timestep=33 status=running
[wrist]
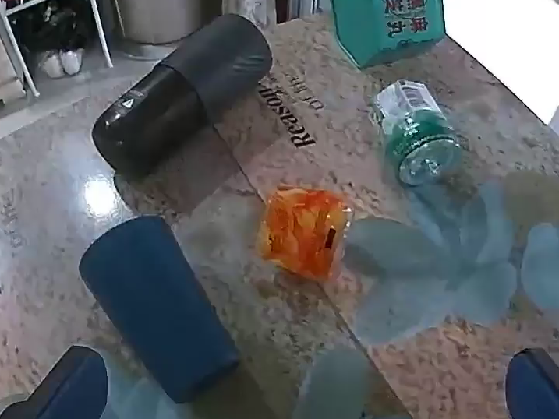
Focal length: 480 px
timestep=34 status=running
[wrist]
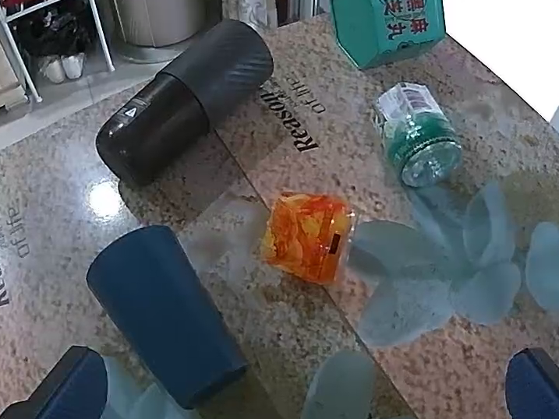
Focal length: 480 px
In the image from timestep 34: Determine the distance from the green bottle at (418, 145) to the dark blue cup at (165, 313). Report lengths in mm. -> Around 232 millimetres.
